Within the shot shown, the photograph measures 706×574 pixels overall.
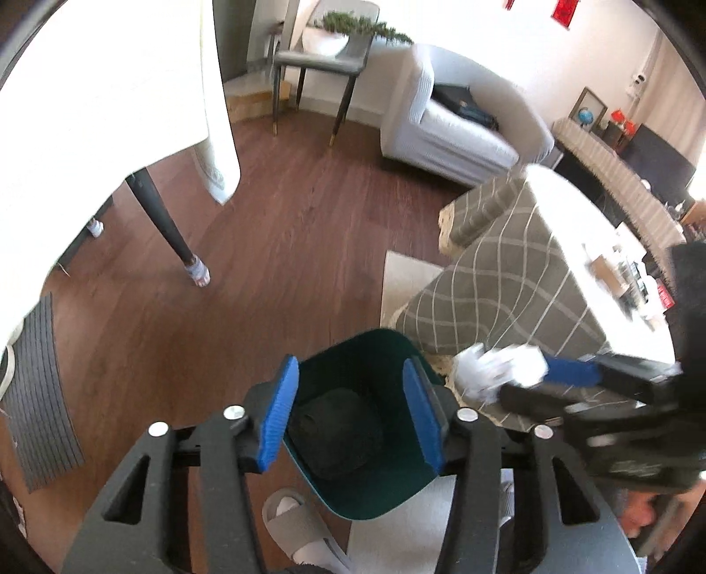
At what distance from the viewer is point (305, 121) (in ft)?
4.27

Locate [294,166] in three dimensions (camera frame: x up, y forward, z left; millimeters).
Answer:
(522, 1027, 237)

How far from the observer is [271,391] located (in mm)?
94

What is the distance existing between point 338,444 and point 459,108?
4.320ft

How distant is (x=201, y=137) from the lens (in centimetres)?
29.2

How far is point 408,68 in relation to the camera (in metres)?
0.76

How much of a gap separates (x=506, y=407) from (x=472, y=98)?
1.53 m

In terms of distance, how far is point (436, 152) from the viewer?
38.47 inches

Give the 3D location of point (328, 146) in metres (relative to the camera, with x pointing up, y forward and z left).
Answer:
(0.704, 1.178, 0.112)

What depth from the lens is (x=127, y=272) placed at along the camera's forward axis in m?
0.61

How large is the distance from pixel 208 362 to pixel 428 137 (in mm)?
1077

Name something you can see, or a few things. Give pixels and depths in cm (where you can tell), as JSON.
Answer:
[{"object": "potted plant", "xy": [343, 34]}, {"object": "dark green waste bin", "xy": [375, 494], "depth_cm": 30.8}, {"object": "grey armchair", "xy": [449, 128], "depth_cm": 87.5}, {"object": "wooden floor", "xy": [287, 247], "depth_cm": 78.8}]

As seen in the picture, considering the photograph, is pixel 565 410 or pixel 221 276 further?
pixel 221 276

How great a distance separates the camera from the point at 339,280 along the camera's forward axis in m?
0.77

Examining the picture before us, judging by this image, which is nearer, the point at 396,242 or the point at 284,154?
the point at 396,242

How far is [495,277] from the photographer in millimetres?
281

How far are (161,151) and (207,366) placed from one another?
47.3cm

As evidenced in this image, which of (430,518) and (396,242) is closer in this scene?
(430,518)
